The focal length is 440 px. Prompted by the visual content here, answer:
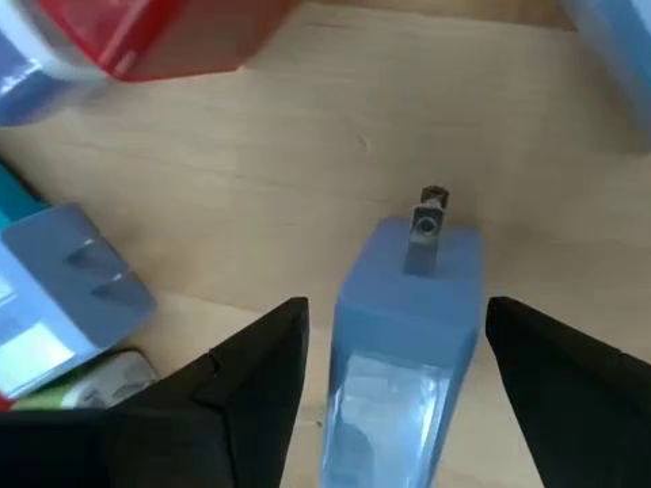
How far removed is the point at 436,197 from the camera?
0.106 meters

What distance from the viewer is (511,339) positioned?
3.57 inches

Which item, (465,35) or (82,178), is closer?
(465,35)

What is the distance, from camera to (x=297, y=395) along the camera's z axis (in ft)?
0.305

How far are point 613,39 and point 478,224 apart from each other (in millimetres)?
51

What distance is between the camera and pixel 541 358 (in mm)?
78

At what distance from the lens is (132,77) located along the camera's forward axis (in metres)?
0.077

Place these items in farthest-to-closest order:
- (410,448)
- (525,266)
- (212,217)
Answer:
1. (212,217)
2. (525,266)
3. (410,448)

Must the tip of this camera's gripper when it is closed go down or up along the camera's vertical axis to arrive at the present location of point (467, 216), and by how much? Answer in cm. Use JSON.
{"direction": "up", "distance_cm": 2.5}

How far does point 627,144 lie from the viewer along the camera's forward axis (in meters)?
0.091

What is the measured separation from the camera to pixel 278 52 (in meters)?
0.108

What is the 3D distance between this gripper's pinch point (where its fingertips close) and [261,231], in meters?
0.050

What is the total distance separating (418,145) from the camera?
10.6 cm

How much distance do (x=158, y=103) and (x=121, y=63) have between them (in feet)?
0.178

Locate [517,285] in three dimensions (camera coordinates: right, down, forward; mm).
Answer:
(51, 11, 112)

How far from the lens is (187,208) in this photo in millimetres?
136

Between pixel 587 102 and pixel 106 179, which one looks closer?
pixel 587 102

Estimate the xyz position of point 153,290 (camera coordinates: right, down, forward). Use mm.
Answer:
(-58, 16, 155)

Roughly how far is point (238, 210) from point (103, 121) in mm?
47

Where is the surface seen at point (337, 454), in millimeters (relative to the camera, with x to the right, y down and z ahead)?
(3, 44, 91)

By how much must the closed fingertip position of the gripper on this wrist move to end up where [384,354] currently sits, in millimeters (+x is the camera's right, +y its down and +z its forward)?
(-9, 2, -28)

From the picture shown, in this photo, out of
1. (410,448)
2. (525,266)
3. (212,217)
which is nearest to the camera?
(410,448)

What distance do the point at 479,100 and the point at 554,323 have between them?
0.051 meters

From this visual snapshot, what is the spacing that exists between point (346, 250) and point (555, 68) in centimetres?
6.8

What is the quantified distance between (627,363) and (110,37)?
96 millimetres

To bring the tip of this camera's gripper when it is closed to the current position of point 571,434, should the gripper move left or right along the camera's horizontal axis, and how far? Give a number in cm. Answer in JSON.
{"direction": "right", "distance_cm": 2.1}
